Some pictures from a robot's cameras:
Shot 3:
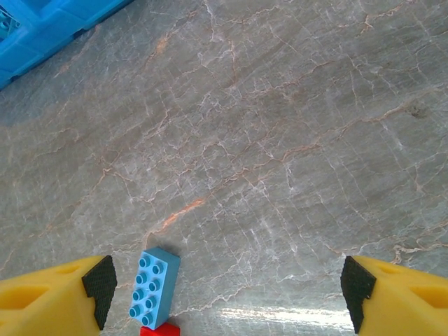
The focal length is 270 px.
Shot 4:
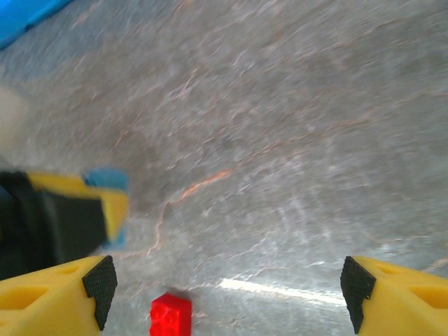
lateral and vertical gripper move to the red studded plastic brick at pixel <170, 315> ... Left by 49mm, down by 145mm.
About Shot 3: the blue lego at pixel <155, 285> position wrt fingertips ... Left by 64mm, down by 128mm, forward by 101mm.
